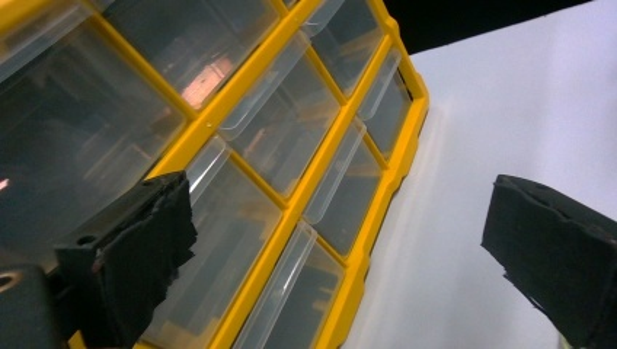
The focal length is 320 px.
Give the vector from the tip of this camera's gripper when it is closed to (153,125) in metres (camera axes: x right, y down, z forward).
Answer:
(-0.097, -0.035, 0.064)

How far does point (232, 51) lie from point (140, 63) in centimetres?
6.4

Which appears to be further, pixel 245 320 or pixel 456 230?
pixel 456 230

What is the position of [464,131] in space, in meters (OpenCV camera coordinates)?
(0.177, -0.049, 0.357)

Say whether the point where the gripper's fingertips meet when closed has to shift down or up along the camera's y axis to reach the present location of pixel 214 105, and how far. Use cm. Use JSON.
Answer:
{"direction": "up", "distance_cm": 5.1}

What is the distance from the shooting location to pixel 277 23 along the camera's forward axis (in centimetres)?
24.3

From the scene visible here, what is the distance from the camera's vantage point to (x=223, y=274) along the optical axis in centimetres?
20.6

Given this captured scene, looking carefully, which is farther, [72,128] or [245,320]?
[245,320]

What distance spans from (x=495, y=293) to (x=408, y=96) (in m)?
0.25

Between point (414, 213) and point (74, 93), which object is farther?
point (414, 213)

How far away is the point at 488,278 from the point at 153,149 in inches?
10.04

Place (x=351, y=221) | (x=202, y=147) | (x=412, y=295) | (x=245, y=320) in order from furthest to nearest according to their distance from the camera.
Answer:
1. (x=351, y=221)
2. (x=412, y=295)
3. (x=245, y=320)
4. (x=202, y=147)

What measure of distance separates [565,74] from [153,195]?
1.350 ft

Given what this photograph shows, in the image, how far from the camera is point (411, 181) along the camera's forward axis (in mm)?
354

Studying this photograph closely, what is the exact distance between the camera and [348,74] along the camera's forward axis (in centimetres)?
30.6

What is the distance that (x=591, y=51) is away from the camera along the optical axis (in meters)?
0.33

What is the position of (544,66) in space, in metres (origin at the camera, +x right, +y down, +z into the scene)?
(0.265, -0.122, 0.351)

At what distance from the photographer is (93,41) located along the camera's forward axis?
159 millimetres

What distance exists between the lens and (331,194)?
0.27 metres

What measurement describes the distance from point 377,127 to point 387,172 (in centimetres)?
5.1

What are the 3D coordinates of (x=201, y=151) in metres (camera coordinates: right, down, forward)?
(-0.065, -0.014, 0.191)

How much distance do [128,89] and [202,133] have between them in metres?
0.04

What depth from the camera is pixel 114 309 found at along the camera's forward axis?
6.2 centimetres

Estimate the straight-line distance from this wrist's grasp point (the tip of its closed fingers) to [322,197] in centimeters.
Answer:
15.0

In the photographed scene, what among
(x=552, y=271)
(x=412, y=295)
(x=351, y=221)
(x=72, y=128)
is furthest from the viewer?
(x=351, y=221)

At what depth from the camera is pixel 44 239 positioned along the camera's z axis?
0.14 meters

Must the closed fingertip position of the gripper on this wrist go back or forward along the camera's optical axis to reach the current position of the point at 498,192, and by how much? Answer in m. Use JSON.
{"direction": "back", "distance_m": 0.026}
